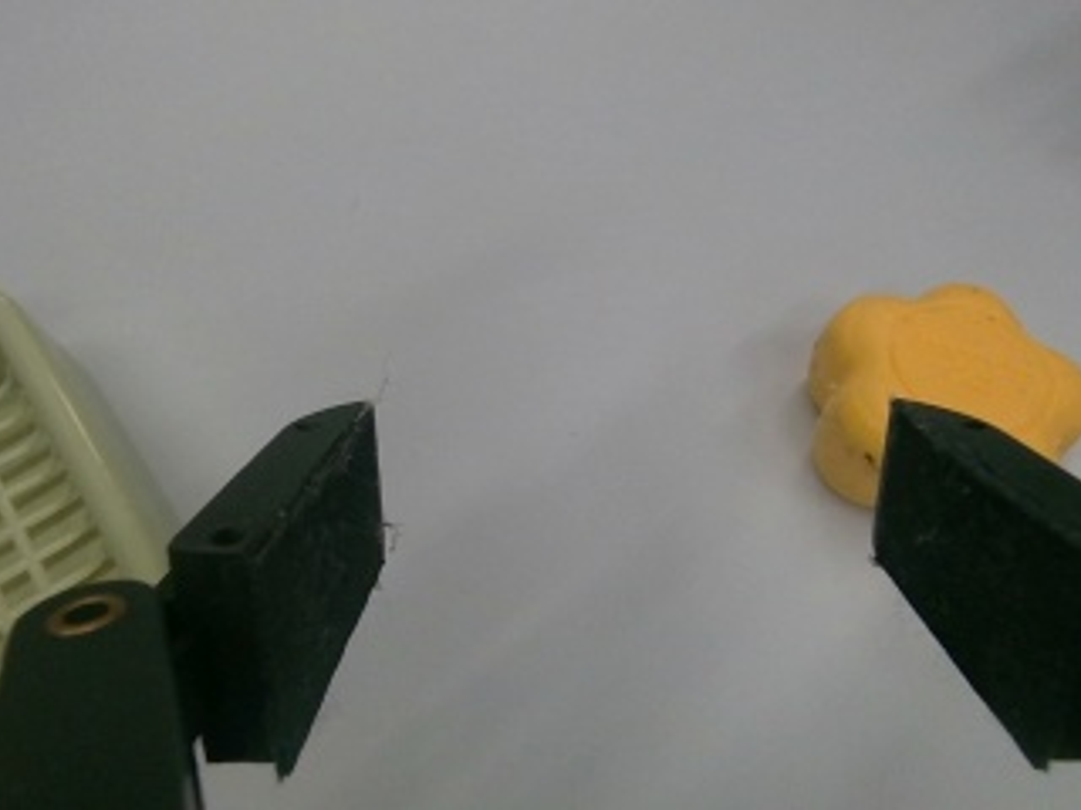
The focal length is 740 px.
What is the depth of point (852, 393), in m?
0.17
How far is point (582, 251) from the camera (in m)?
0.23
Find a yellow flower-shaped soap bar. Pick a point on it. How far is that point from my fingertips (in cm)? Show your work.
Where the fingertips would meet: pixel (616, 454), depth: about 11.4 cm
Yellow flower-shaped soap bar: pixel (940, 349), depth: about 17.4 cm
Forward = object depth - fingertip depth = 17.4 - 11.4 = 6.0 cm
Right of the fingertips: about 8.2 cm
Down from the fingertips: about -2.1 cm
Straight-line distance = sqrt(forward^2 + right^2 + down^2) = sqrt(6.0^2 + 8.2^2 + (-2.1)^2) = 10.4 cm
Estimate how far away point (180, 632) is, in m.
0.07
